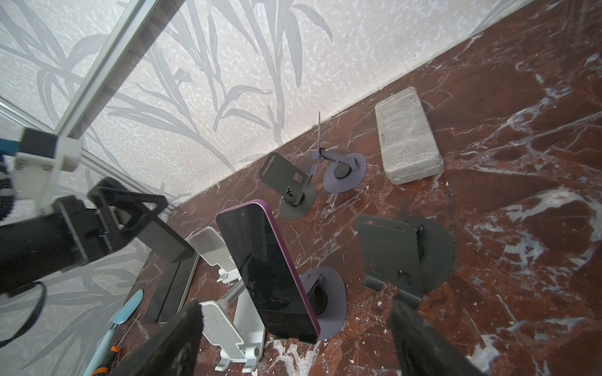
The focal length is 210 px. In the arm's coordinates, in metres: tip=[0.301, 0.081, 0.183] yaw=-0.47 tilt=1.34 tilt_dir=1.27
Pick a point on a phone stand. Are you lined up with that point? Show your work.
Phone stand: at (332, 292)
Where the gripper would land, going straight down: (408, 372)
Gap right in the image ≈ -0.063 m
Gap up in the image ≈ 0.080 m
Image right, in the arm's axes = (cos(yaw), sin(yaw)) = (cos(-0.47), sin(-0.47)) = (0.892, -0.453)
Image up, in the arm's axes = (-sin(yaw), cos(yaw)) = (0.453, 0.892)
Move = gap right · image right + gap up · image up = -0.063 · (0.892, -0.453) + 0.080 · (0.453, 0.892) = (-0.020, 0.100) m
New position = tip + move = (0.301, 0.081) + (-0.020, 0.100) = (0.281, 0.181) m
Length of the move = √((-0.020)² + 0.100²) = 0.102 m
Lined up (within 0.02 m)? 0.102 ≥ 0.02, so no
